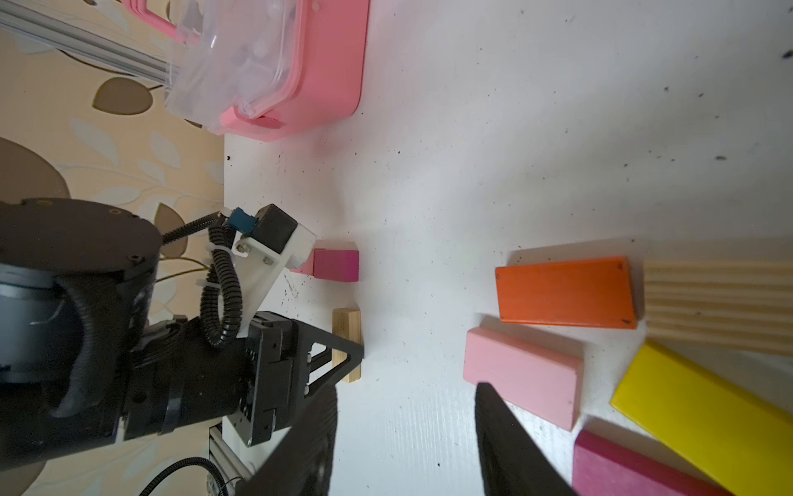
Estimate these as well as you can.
The left-right offset of the loose light pink block at 523,377 with respect to the end effector is 6 cm to the right.
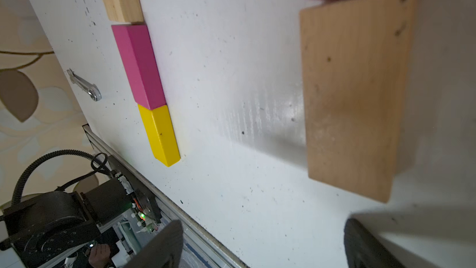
The left-right offset of the wood block at 351,92 with respect to the end effector is 3 cm to the right.
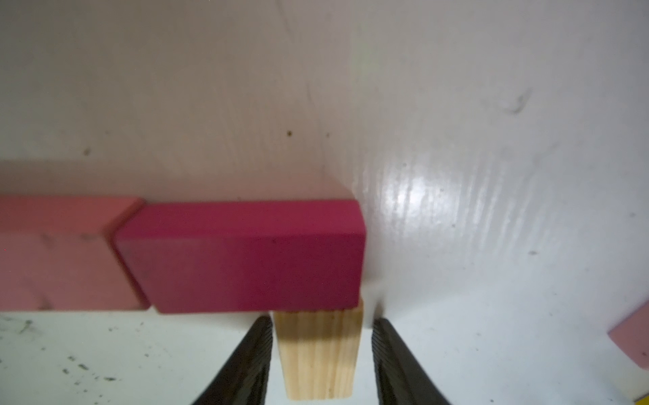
The left-right offset of the magenta block at 246,255 with respect to the end effector is 2 cm to the left.
